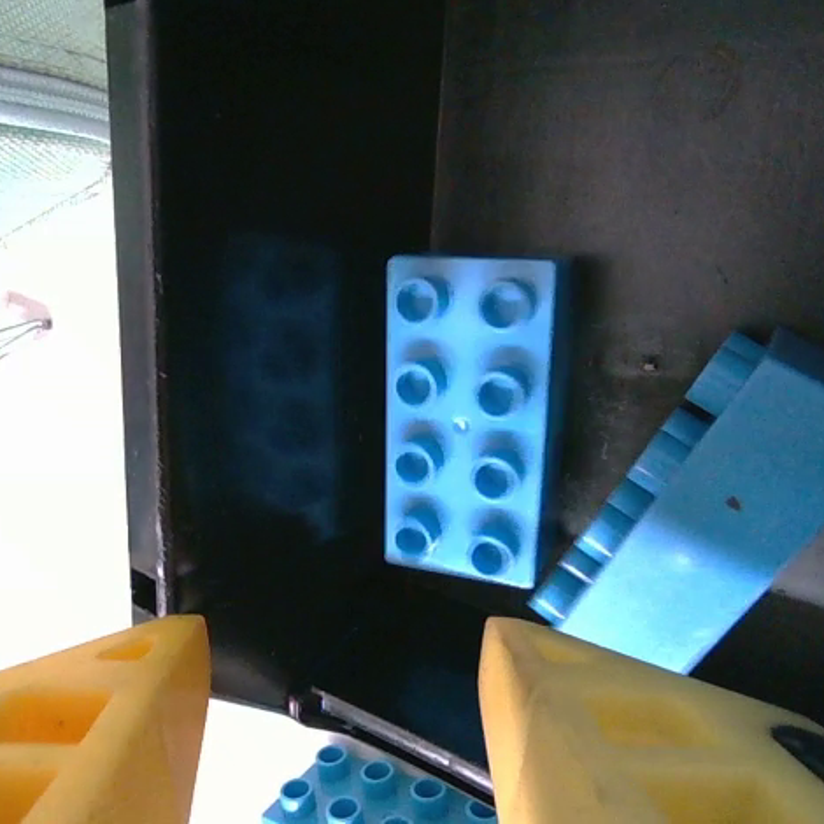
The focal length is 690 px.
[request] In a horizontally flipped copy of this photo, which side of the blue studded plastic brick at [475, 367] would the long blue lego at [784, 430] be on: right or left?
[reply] left
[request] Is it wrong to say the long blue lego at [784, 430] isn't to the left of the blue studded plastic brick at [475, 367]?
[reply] no
